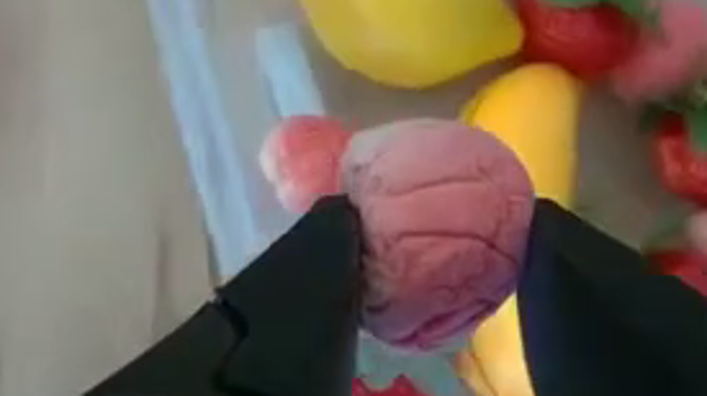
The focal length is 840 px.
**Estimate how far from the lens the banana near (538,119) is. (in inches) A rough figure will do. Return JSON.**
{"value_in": 8}

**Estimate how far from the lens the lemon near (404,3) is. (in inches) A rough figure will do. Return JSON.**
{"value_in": 8}

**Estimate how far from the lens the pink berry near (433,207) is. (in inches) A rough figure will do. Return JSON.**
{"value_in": 4}

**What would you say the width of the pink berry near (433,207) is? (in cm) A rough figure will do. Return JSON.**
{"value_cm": 2}

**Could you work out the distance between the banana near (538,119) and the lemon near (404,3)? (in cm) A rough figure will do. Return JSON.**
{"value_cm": 4}

